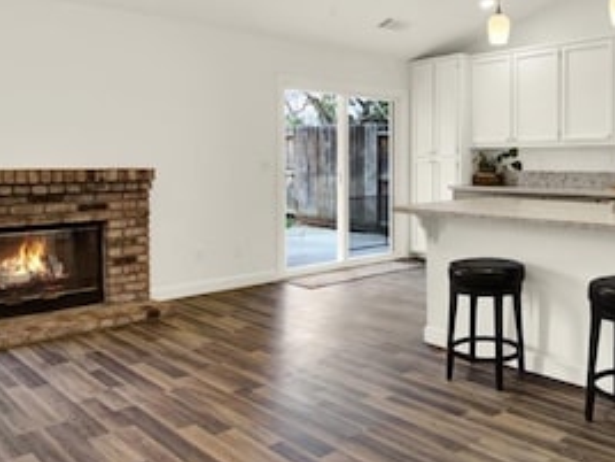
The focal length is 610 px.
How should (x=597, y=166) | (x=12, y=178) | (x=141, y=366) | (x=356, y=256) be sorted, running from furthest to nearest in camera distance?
1. (x=356, y=256)
2. (x=597, y=166)
3. (x=12, y=178)
4. (x=141, y=366)

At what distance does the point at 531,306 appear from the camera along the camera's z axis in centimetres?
369

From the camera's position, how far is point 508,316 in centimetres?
384

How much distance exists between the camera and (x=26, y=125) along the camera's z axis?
17.3 feet

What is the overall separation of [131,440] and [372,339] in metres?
1.86

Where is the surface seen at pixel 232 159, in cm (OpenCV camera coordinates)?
(-70, -75, 639)

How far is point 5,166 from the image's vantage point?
524 centimetres

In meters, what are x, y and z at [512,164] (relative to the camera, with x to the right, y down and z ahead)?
(2.49, -0.79, 6.95)

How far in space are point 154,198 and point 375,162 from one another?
9.80ft

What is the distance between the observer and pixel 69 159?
18.0 ft

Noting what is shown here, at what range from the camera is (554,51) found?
20.1 ft

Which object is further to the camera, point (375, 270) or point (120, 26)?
point (375, 270)

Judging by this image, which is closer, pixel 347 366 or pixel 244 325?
pixel 347 366

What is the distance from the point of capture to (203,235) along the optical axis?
20.6 ft

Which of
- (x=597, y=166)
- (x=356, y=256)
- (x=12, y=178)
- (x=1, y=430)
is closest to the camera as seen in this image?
(x=1, y=430)

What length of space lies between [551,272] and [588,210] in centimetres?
52

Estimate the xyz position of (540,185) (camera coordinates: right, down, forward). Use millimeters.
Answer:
(2724, -523, 6691)

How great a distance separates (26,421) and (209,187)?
3.09 meters

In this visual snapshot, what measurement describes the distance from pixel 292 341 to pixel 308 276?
2268 mm

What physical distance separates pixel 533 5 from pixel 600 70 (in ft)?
3.76

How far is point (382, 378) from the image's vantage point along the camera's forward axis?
12.4 ft

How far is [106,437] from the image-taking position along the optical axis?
329cm

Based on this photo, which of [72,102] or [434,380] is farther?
[72,102]
